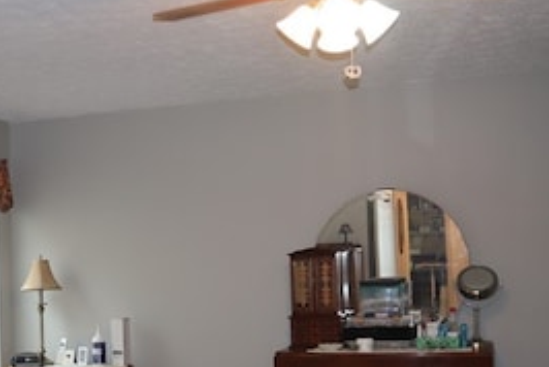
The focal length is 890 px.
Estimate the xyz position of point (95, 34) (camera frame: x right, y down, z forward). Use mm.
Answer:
(-833, -699, 4153)

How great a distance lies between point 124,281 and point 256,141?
131 cm

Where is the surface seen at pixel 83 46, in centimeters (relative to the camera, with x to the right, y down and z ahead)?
(-94, -68, 436)

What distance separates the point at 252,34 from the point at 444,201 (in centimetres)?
191

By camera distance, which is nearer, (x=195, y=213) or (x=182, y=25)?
(x=182, y=25)

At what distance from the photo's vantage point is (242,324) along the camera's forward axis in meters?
5.82

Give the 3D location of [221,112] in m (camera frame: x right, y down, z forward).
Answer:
(-0.35, -0.47, 5.96)

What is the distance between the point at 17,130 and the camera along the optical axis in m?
6.33

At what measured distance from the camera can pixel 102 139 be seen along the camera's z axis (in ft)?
20.2

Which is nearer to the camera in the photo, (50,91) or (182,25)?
(182,25)

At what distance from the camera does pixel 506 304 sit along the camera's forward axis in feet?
18.1

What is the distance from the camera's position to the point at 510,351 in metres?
5.49

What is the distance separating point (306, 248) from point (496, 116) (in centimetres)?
135

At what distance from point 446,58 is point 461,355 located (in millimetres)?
1608

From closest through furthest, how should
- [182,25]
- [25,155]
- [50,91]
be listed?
[182,25] < [50,91] < [25,155]

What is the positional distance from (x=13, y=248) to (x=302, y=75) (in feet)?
8.16

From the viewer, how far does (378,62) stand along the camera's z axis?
5140mm

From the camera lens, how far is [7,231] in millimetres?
6216

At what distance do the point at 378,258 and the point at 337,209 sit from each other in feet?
1.32

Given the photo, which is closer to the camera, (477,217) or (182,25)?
(182,25)

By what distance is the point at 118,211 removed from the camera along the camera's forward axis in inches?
240

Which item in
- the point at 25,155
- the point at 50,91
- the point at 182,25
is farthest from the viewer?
the point at 25,155

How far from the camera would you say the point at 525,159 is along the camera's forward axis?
5596 mm
